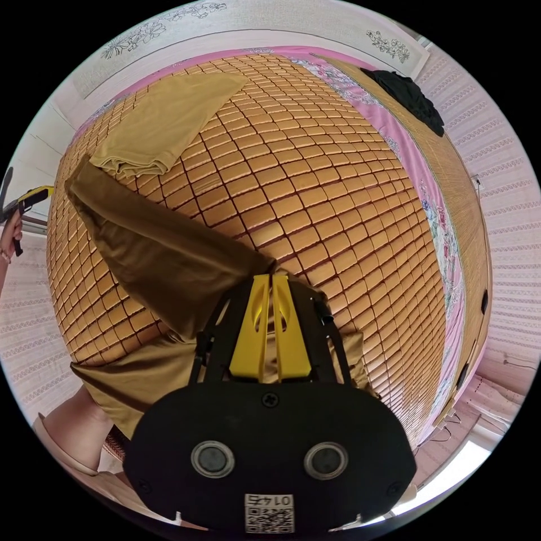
Tell me if the spot at pixel 152,258 is beyond 33 cm from the camera. (Y/N)
N
Tell me if the spot at pixel 262,162 is beyond 43 cm from the camera. (Y/N)
N
Tell me if the spot at pixel 287,391 is beyond 11 cm from the camera. (Y/N)
N
Tell me if the spot at pixel 272,174 is beyond 40 cm from the camera. (Y/N)
N
Tell me if the spot at pixel 386,189 is beyond 12 cm from the camera. (Y/N)
Y
Tell me if the spot at pixel 391,198 is beyond 10 cm from the camera. (Y/N)
Y
From this vantage point, how far off is the spot at pixel 285,176? No need to be exact.
18 cm
